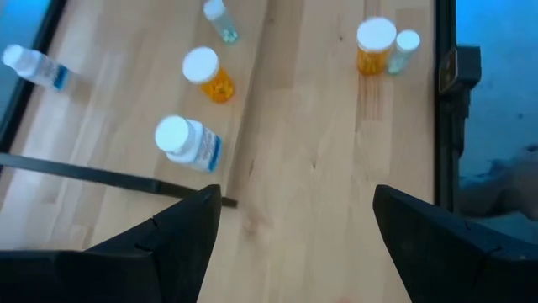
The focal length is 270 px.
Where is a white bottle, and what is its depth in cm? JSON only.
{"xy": [191, 144], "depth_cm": 29.1}
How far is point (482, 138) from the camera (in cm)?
106.6
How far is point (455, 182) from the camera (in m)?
0.327
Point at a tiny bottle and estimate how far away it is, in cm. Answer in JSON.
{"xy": [408, 38], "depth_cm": 32.1}
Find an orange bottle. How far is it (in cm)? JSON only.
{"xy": [204, 72], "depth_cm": 31.5}
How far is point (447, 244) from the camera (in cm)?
6.7
